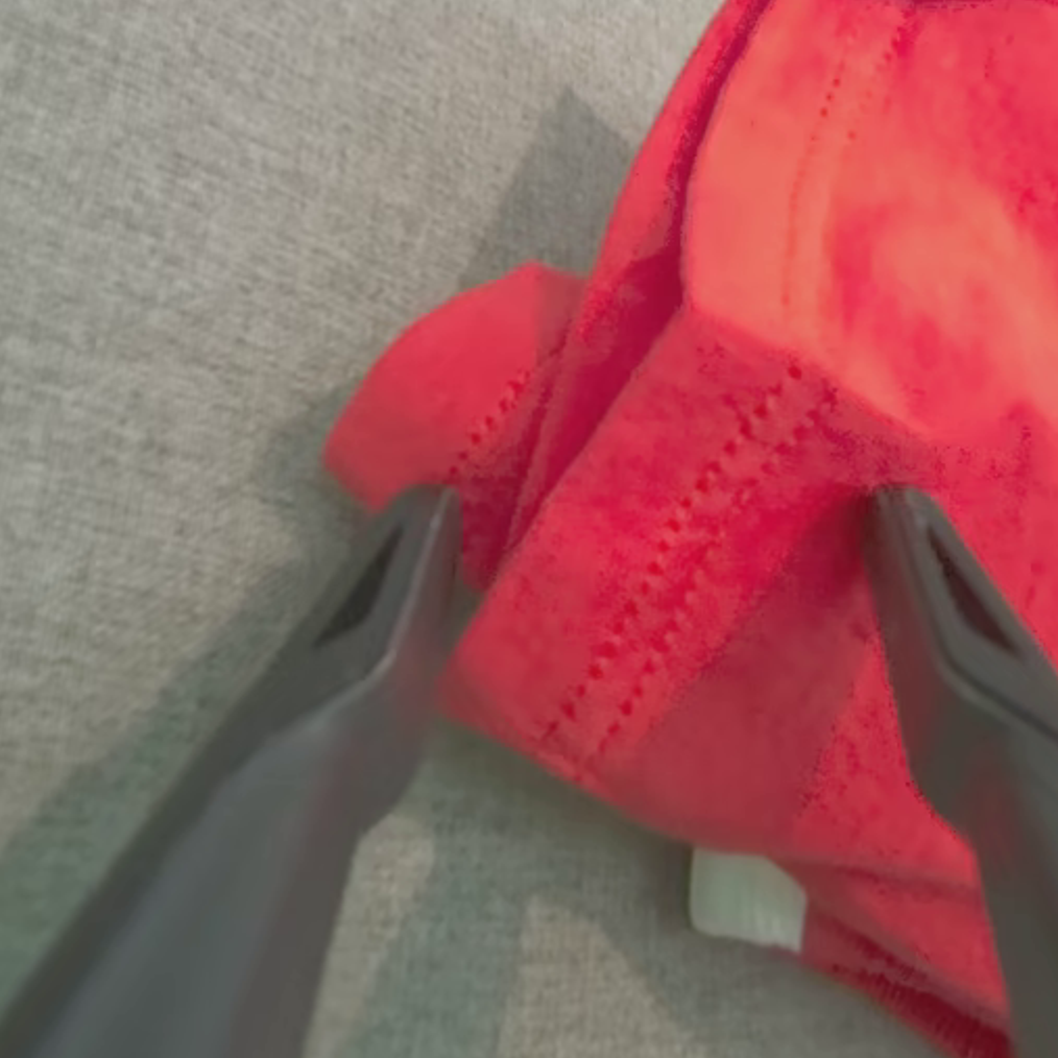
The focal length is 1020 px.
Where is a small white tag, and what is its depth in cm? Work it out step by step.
Position in the image: (743, 896)
Edges: (688, 890), (805, 910)
Apparent size = sqrt((805 - 688)^2 + (910 - 890)^2) = 119 px
Physical size ≈ 1.5 cm
Depth = focal length * physical size / apparent size = 1020 * 1.5 / 119 = 12.9 cm
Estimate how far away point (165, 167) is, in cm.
11.3
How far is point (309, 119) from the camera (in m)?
0.13
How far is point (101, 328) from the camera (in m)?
0.10
